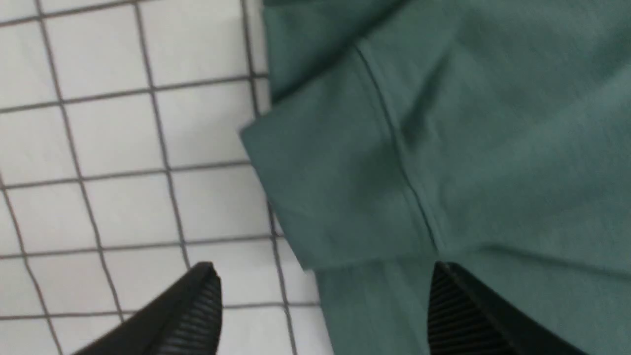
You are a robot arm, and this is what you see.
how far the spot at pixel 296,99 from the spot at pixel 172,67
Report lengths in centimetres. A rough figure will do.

Roughly 6cm.

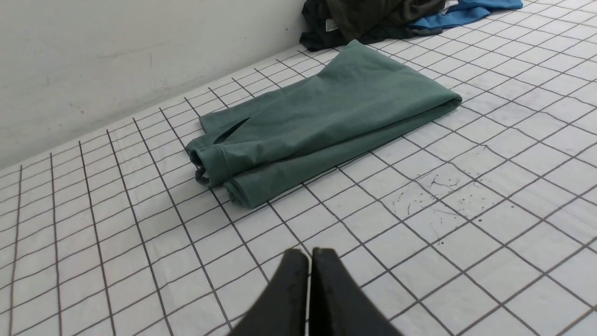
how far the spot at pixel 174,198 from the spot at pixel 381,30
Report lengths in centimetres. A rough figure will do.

Roughly 50cm.

